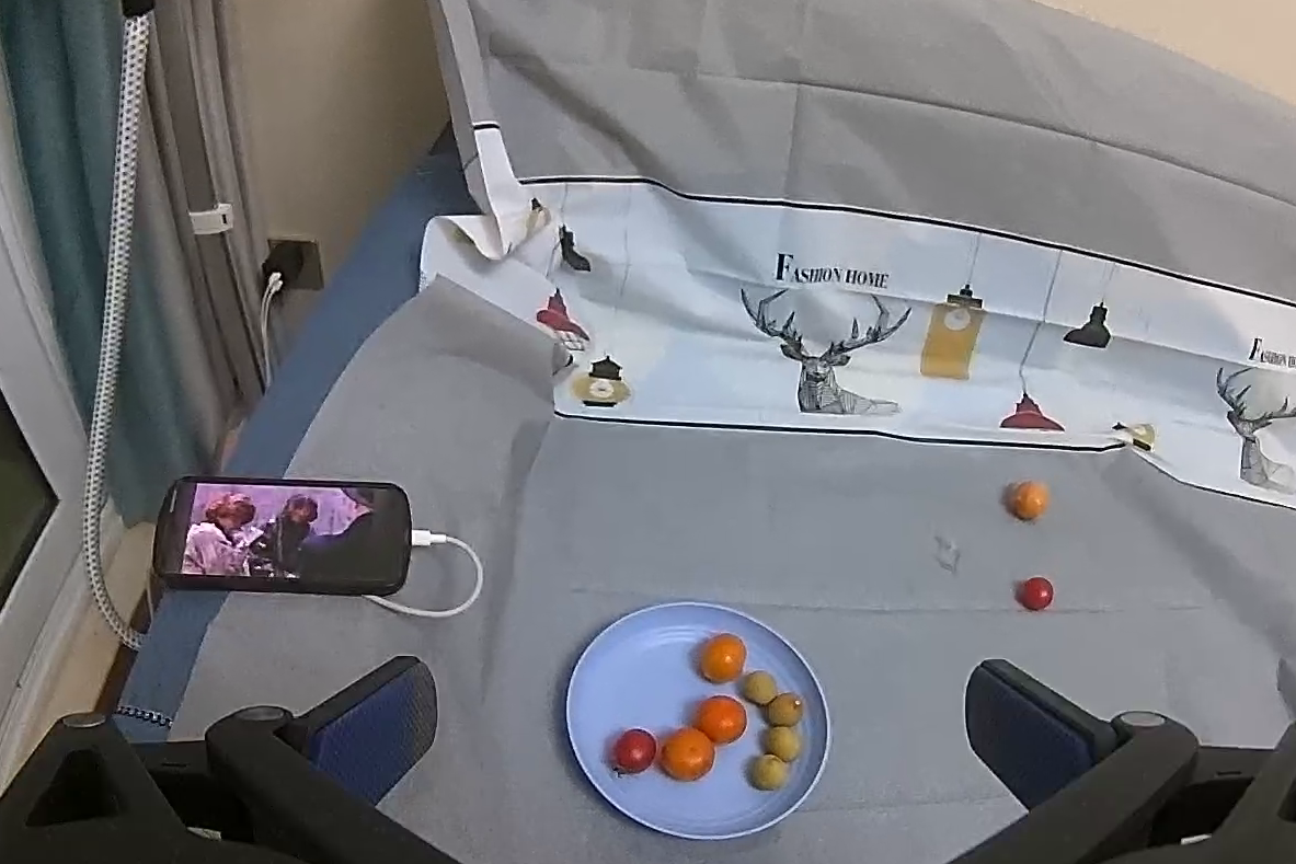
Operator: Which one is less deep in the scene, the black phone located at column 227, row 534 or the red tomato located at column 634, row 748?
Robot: black phone
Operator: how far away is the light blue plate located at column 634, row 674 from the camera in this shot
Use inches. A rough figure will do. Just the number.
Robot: 25
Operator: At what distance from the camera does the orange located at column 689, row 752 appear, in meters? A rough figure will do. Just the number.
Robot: 0.57
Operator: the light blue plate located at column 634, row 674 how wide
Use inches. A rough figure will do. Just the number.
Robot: 8
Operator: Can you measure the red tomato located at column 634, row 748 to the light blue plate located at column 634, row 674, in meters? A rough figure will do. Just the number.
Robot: 0.07
